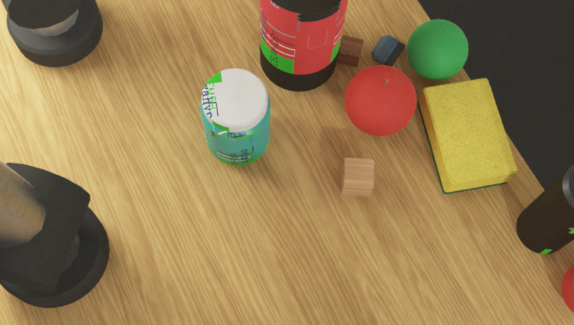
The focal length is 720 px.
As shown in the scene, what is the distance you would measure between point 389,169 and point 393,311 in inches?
5.96

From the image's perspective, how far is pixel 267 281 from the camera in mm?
727

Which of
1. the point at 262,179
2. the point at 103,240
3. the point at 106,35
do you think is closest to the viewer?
the point at 103,240

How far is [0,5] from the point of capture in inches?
33.00

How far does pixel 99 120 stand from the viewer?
787 mm

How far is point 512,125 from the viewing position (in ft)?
4.960

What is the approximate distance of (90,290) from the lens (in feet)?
2.340

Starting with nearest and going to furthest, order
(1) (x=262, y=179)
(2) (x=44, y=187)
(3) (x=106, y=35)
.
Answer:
(2) (x=44, y=187) < (1) (x=262, y=179) < (3) (x=106, y=35)

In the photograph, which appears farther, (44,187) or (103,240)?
(103,240)

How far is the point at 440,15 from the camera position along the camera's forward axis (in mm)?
1608

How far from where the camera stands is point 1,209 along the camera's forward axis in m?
0.557

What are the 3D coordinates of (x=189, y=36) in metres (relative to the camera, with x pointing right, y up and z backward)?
(-0.112, 0.144, -0.830)

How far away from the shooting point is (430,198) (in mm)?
765

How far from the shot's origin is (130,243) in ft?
2.420

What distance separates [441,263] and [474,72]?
904mm

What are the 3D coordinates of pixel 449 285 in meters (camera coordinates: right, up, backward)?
(0.164, -0.125, -0.731)

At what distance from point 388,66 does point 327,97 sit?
0.084 metres

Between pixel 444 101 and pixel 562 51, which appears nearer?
pixel 444 101

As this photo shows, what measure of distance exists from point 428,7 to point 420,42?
0.889m

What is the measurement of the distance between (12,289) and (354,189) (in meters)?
0.348

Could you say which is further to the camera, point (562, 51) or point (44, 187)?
point (562, 51)

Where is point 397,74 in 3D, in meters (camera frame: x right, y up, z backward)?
(0.114, 0.091, -0.746)

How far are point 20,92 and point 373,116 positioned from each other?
389 millimetres
